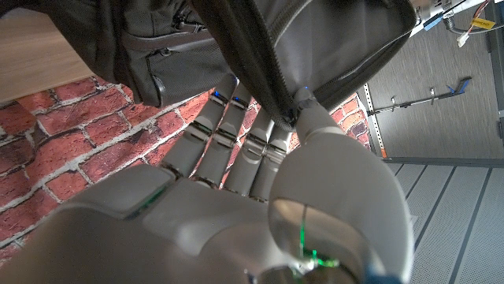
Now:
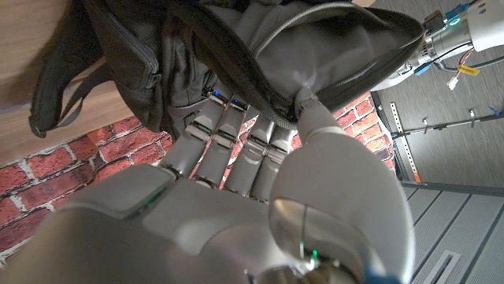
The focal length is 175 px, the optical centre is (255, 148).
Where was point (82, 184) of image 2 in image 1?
[18, 165]
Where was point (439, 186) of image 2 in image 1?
[401, 160]
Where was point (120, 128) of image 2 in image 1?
[67, 94]
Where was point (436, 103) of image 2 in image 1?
[403, 82]
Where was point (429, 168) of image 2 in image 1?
[394, 144]
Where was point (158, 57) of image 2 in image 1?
out of view
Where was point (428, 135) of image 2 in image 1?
[394, 113]
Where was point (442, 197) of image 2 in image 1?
[403, 169]
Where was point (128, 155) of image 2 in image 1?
[81, 126]
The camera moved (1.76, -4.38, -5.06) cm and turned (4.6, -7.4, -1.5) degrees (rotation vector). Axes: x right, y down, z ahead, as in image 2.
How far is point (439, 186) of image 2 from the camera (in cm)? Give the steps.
In image 1: (401, 160)
Lens distortion: small
With the camera's turn undone = (401, 160) rotated by (-4.6, 7.4, 1.5) degrees = (446, 181)
Shift in x = 446 - 439 = 7 px, too small to triangulate
Depth: about 185.0 cm
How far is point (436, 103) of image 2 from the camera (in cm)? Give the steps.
In image 1: (403, 82)
Lens distortion: small, but non-square pixels can throw off triangulation
Depth: about 160.9 cm
